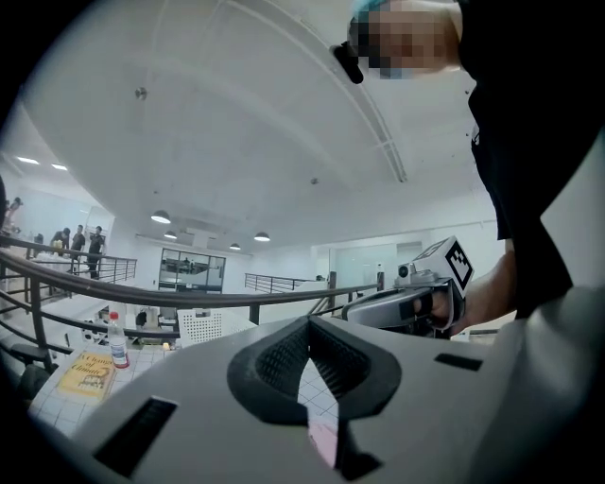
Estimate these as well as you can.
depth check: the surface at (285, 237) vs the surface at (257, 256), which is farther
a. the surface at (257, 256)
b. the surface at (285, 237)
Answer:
a. the surface at (257, 256)
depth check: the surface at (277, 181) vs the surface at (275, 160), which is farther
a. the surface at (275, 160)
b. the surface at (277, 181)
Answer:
b. the surface at (277, 181)
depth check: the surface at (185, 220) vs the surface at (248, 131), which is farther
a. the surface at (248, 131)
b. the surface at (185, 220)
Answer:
b. the surface at (185, 220)
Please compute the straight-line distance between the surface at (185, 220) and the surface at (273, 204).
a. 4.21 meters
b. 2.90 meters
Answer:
a. 4.21 meters
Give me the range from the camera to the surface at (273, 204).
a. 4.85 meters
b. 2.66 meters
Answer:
a. 4.85 meters
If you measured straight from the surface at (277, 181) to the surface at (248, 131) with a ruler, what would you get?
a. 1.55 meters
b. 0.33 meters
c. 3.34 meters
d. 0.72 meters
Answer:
a. 1.55 meters
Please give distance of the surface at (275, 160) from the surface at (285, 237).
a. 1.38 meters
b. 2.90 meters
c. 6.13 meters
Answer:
b. 2.90 meters
